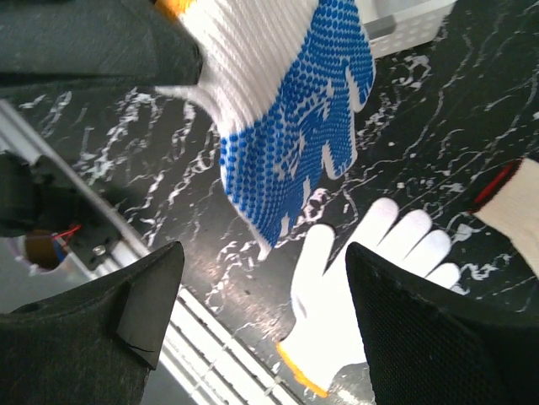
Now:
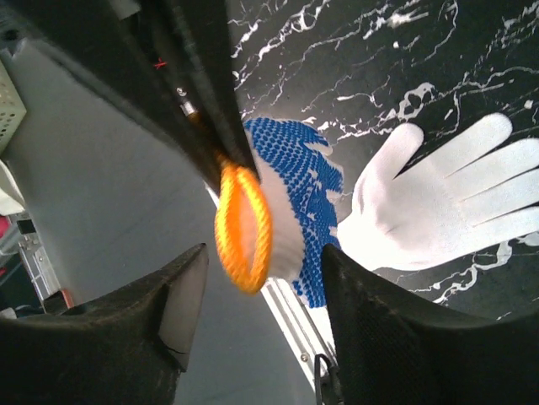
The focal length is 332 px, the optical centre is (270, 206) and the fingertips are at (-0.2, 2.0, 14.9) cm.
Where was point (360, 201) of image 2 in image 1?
[301, 306]
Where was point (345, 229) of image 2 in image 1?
[296, 338]
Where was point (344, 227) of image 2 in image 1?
[293, 337]
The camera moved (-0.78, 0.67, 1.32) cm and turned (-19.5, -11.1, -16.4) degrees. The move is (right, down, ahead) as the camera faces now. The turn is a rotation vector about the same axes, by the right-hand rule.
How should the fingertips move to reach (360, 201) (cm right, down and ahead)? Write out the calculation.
Match in image 1: (301, 306)
Lens distortion: small
Without the rotation = (301, 306) rotated by (19.5, 11.1, 16.4) degrees = (351, 206)
Parallax in x = 351 - 360 = -9 px, too small to triangulate
Estimated depth ≈ 36.8 cm
Right of the camera = (x - centre x) × depth / focal length = (360 - 270) × 36.8 / 332 = 10.0 cm
Down from the camera = (y - centre y) × depth / focal length = (201 - 206) × 36.8 / 332 = -0.6 cm
From the fingertips = (right, down, depth) - fingertips = (10.0, -0.6, 36.8) - (-0.2, 2.0, 14.9) = (10.2, -2.6, 21.9) cm
Between the fingers? no
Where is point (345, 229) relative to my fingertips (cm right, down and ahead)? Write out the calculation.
Match in image 1: (296, 338)
Lens distortion: small
Without the rotation = (296, 338) rotated by (19.5, 11.1, 16.4) degrees = (336, 232)
Parallax in x = 336 - 345 = -9 px, too small to triangulate
Estimated depth ≈ 37.6 cm
Right of the camera = (x - centre x) × depth / focal length = (345 - 270) × 37.6 / 332 = 8.5 cm
Down from the camera = (y - centre y) × depth / focal length = (229 - 206) × 37.6 / 332 = 2.6 cm
From the fingertips = (right, down, depth) - fingertips = (8.5, 2.6, 37.6) - (-0.2, 2.0, 14.9) = (8.7, 0.6, 22.7) cm
Between the fingers? no
